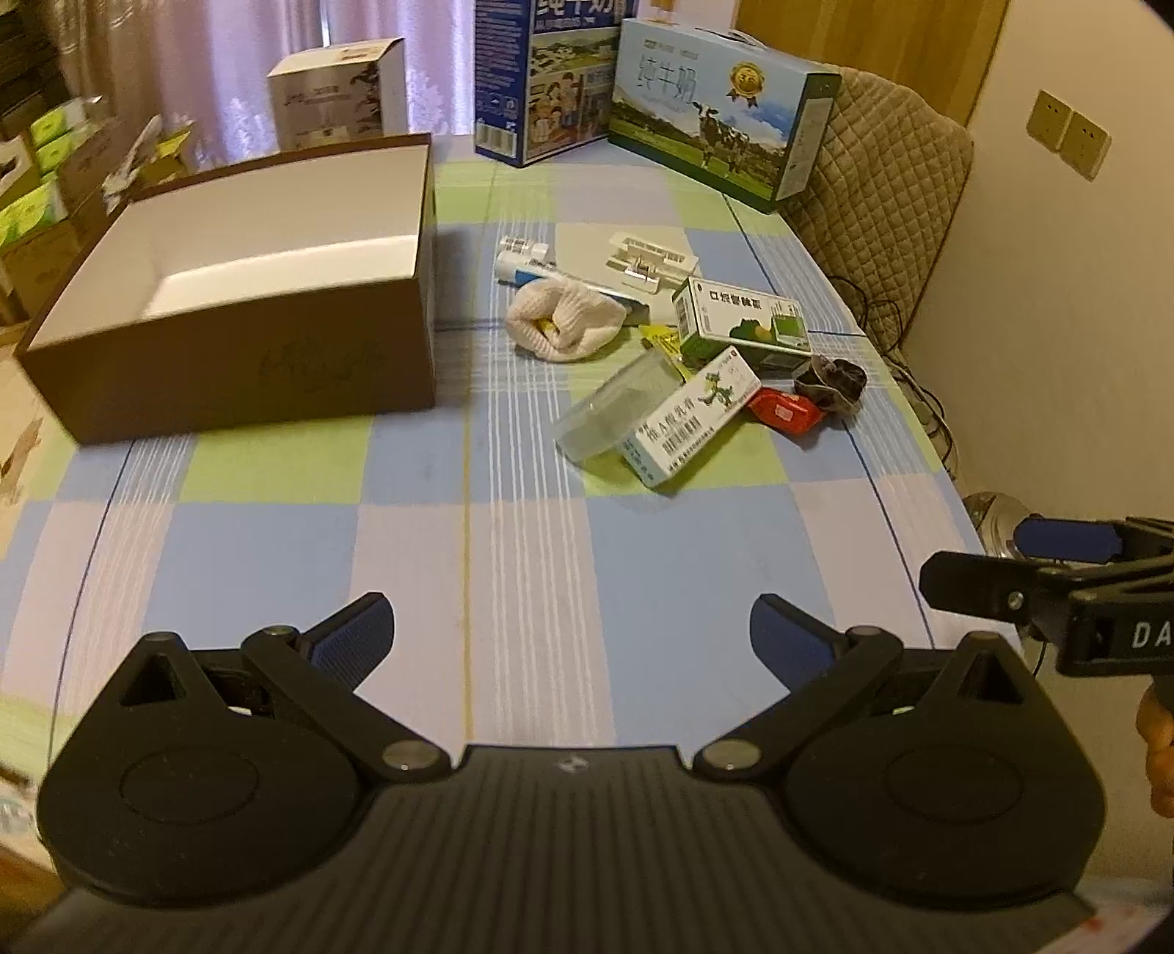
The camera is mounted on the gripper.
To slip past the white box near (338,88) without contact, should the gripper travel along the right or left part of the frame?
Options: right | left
right

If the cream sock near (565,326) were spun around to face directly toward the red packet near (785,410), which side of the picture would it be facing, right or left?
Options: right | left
right

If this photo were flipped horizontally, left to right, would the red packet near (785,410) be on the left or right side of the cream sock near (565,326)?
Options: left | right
left

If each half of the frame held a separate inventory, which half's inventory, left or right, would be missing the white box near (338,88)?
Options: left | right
right

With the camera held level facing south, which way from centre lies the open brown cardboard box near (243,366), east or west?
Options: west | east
east

